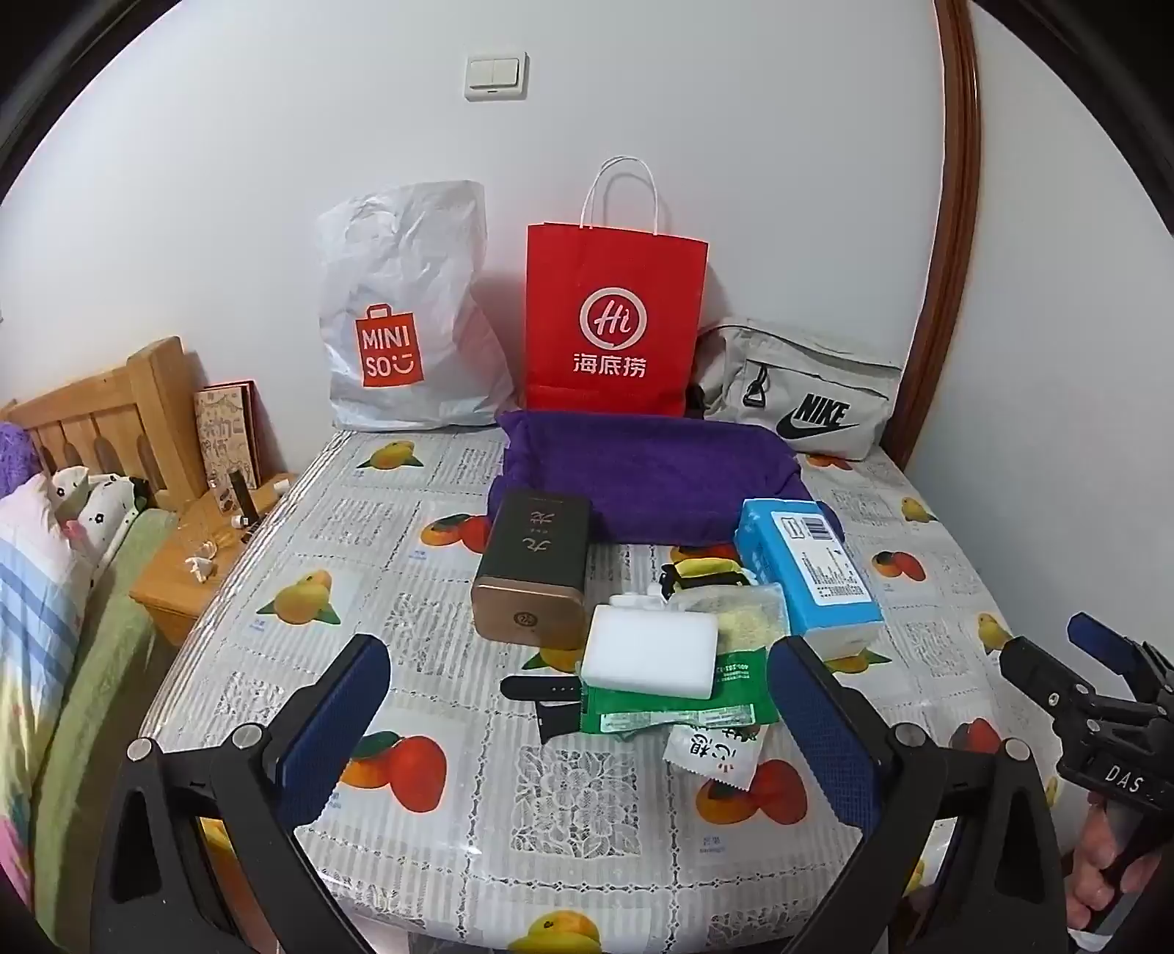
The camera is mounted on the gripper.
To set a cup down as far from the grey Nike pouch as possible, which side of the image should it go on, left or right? left
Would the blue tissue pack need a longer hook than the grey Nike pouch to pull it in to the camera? no
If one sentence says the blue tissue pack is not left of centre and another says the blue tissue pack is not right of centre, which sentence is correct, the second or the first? the first
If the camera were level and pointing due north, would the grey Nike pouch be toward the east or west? east
